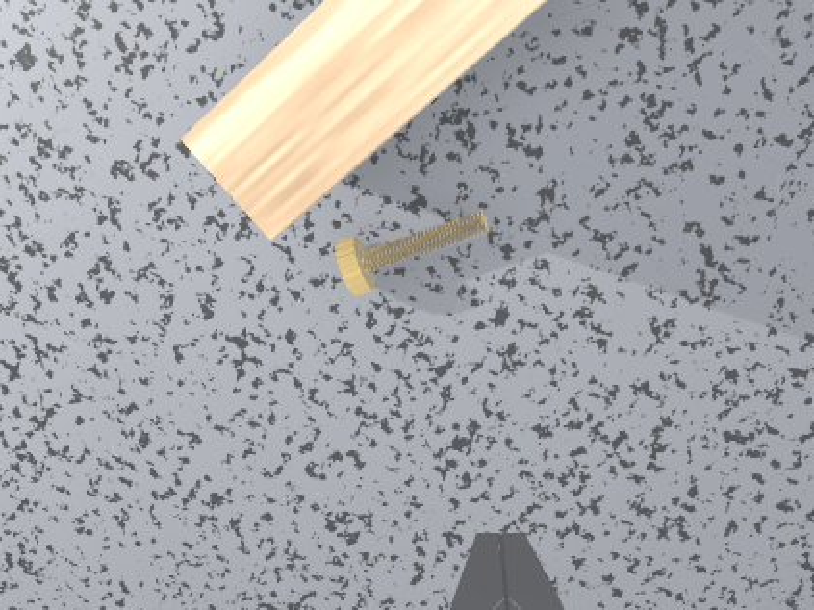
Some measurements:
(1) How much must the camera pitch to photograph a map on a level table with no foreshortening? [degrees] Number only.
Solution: 18
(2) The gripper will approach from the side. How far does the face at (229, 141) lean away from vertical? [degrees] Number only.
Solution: 90
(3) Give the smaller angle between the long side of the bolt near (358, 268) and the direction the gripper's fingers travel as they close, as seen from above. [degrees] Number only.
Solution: 20
